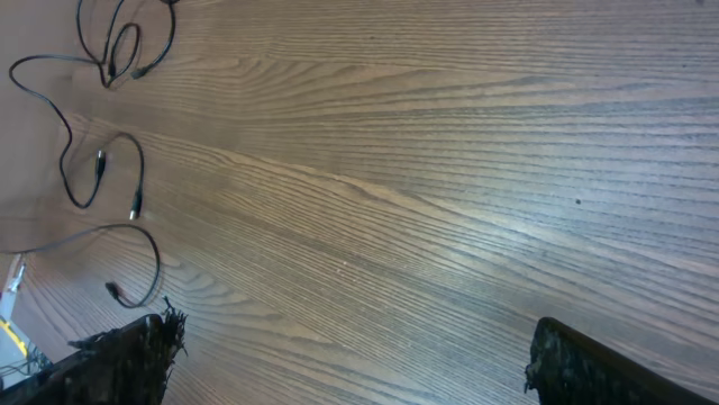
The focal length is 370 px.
The z-distance from the camera to pixel [603, 304] is 26.3 cm.
Pixel [494, 217] appears at a camera distance of 30.7 cm.
In this image, the depth of pixel [378, 26] is roughly 38.6 cm.
The distance between the lens and pixel [404, 62] is 36.5 cm.
